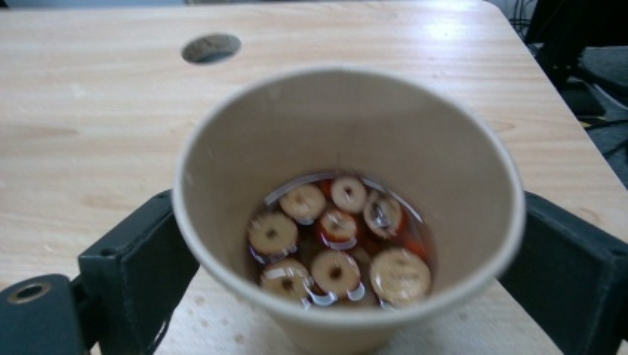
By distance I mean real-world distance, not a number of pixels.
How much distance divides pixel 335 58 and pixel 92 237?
197 millimetres

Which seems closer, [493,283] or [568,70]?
[493,283]

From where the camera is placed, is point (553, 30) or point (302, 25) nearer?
point (302, 25)

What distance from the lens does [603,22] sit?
37.66 inches

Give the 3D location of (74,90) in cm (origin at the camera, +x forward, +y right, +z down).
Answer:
(23.9, -17.8, -6.5)

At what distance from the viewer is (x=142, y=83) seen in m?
0.240

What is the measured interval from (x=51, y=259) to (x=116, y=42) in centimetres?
21.3

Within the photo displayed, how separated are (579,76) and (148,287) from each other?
1451 millimetres

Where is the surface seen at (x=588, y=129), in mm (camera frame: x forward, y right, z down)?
(1046, 902, -157)

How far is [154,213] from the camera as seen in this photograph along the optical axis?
72 mm

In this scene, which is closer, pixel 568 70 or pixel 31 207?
pixel 31 207

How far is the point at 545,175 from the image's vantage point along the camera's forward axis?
16.8 cm

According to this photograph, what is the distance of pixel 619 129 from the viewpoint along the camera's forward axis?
1040 mm

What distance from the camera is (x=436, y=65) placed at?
0.236 m

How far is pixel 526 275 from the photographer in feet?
0.245

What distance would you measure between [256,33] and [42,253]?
22.1cm

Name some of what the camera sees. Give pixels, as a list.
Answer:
- sliced rings (336,238)
- paper cup (348,148)

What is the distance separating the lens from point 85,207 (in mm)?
169
